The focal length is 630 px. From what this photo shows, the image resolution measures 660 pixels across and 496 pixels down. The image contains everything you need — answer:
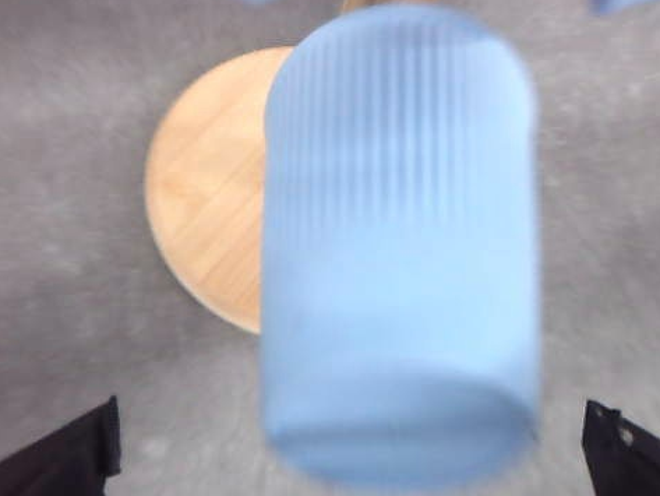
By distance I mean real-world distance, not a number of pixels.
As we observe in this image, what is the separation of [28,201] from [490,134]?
9.07 inches

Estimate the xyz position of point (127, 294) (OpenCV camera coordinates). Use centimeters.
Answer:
(-9.0, 2.1, 28.5)

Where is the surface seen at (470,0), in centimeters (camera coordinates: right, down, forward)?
(8.3, -14.5, 37.6)

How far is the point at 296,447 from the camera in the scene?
12.2 centimetres

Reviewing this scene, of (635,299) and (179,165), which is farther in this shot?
(635,299)

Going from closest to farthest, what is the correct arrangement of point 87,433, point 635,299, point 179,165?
1. point 87,433
2. point 179,165
3. point 635,299

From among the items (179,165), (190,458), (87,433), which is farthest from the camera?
(179,165)

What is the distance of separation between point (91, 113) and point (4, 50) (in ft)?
0.168

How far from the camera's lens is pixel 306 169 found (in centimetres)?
13.2

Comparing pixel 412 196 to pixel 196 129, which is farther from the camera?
pixel 196 129

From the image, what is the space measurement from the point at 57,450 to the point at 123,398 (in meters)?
0.173

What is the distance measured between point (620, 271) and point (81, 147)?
279 millimetres

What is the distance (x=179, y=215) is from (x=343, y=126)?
17.3 cm

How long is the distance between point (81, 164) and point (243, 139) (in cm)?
7.5

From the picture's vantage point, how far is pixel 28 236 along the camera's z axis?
28.6 cm

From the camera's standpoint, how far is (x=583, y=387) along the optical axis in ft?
1.011

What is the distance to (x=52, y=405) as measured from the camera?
0.264 m

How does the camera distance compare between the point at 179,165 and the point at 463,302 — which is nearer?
the point at 463,302

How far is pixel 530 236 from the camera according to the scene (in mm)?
138

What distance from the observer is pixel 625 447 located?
10.5cm

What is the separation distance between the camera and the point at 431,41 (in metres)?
0.139

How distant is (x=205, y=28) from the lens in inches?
13.33

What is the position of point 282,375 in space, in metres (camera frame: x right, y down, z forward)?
(-0.009, 0.024, 0.120)
